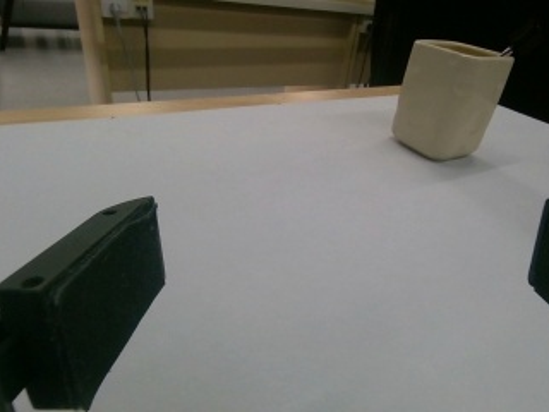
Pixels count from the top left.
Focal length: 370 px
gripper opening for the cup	95 millimetres
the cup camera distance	344 millimetres
